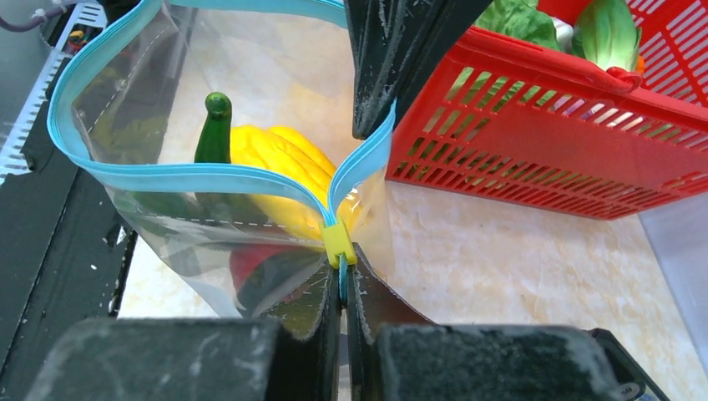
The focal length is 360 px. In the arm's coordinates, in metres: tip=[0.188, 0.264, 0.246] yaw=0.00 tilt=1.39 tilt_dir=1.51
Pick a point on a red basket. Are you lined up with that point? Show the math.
Red basket: pixel (605, 163)
Spot straight below the gripper: (272, 337)
Gap right in the image ≈ 0.313 m
Gap up in the image ≈ 0.168 m
Image right, in the arm's axes = (cos(yaw), sin(yaw)) = (cos(0.00), sin(0.00)) = (1.000, 0.000)
Image up, in the arm's axes = (-sin(yaw), cos(yaw)) = (0.000, 1.000)
Move = gap right · image right + gap up · image up = 0.313 · (1.000, 0.000) + 0.168 · (0.000, 1.000) = (0.313, 0.168) m
Goal = tip + move = (0.188, 0.264) + (0.313, 0.168) = (0.501, 0.432) m
Length of the move = √(0.313² + 0.168²) = 0.355 m
Lined up (within 0.02 m)? 0.355 ≥ 0.02, so no
